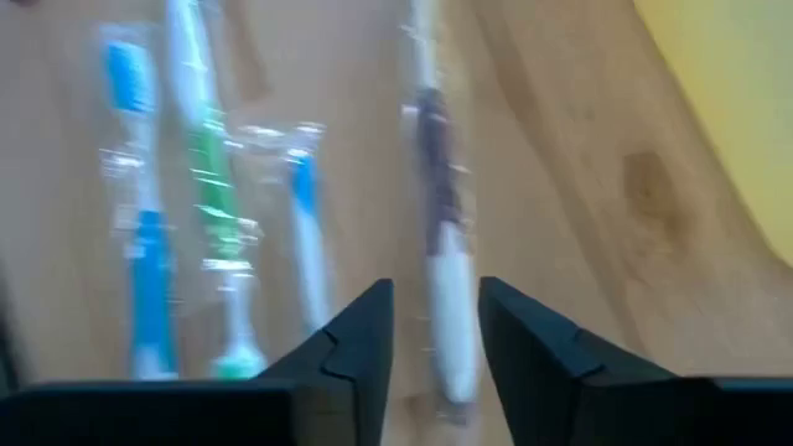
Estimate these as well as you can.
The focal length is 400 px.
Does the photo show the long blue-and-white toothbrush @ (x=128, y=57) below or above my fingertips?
Above
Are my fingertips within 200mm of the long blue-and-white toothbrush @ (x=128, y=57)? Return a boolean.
True
